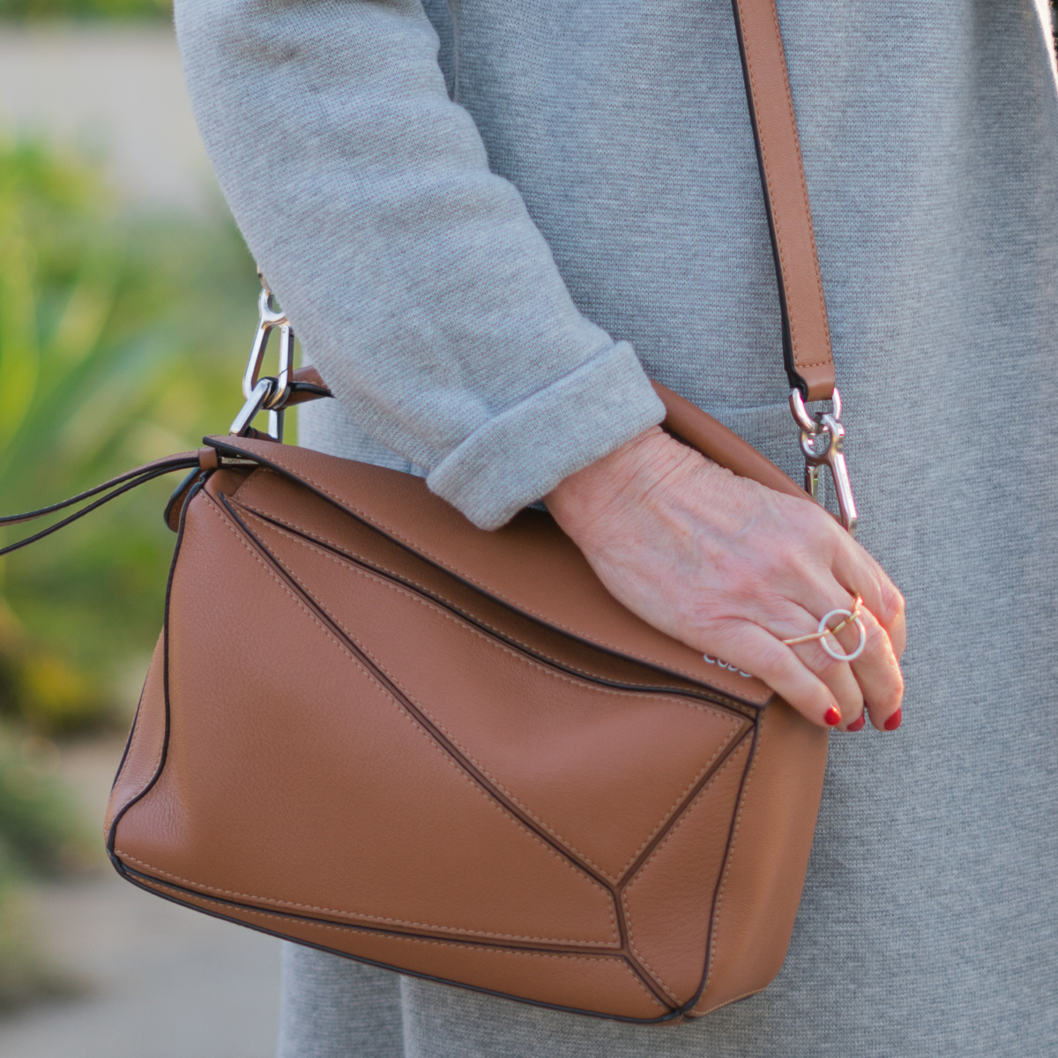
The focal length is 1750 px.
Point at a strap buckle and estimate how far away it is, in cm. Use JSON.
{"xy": [268, 384], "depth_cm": 73.7}
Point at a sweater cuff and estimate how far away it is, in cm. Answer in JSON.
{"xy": [547, 437], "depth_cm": 65.8}
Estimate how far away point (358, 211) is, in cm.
67.2
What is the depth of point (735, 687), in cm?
64.7
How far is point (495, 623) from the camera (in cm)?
68.7
